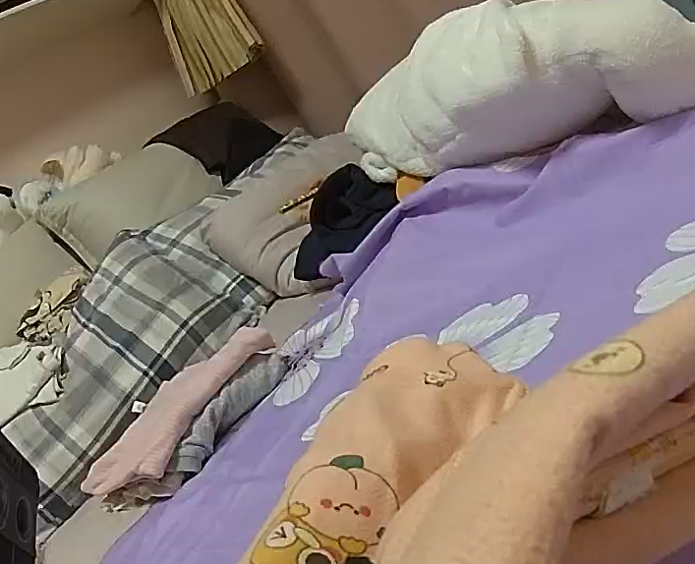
> Estimate the distance between the camera and the surface at [455, 97].
A) 1.347 metres B) 0.702 metres
B) 0.702 metres
> What is the distance between the camera and the surface at [135, 327]?
A) 1.014 metres B) 0.668 metres
A) 1.014 metres
> I want to know how far the surface at [330, 10] is from the camera.
A) 1.653 metres B) 6.410 metres C) 3.255 metres
A) 1.653 metres
> How far off is the surface at [233, 512] from whoever took this picture?
A) 0.984 metres B) 0.530 metres
B) 0.530 metres
> Along the viewing direction, how far away is the surface at [540, 163]?
A) 0.516 metres B) 0.724 metres
B) 0.724 metres
> Which is nearest the camera out of the surface at [148, 282] and the surface at [100, 434]?
A) the surface at [148, 282] B) the surface at [100, 434]
B) the surface at [100, 434]
> I'm wondering how far the surface at [330, 10] is from the surface at [233, 512].
A) 0.756 metres B) 1.513 metres C) 3.026 metres
B) 1.513 metres
